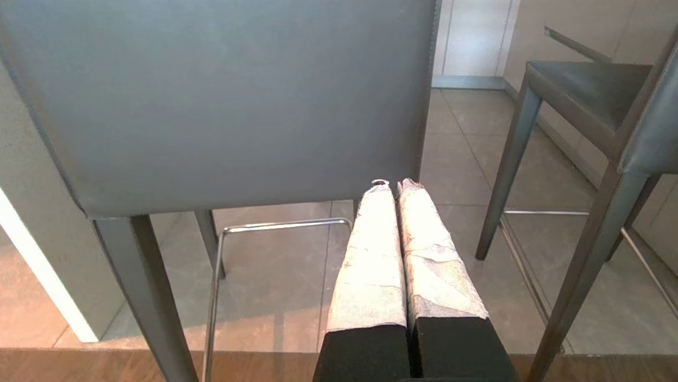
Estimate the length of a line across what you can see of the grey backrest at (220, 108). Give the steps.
Physical size ≈ 35.9 cm
Edge pixels: (30, 108), (427, 108)
Size in pixels = 427 − 30 = 397 px
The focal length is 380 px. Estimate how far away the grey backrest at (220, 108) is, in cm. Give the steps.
Distance = focal length × physical size ÷ size in pixels = 380 × 35.9 ÷ 397 = 34.4 cm
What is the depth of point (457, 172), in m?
1.514
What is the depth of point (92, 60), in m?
0.307
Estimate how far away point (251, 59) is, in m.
0.324
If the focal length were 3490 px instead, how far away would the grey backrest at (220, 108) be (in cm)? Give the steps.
Distance = focal length × physical size ÷ size in pixels = 3490 × 35.9 ÷ 397 = 315.6 cm
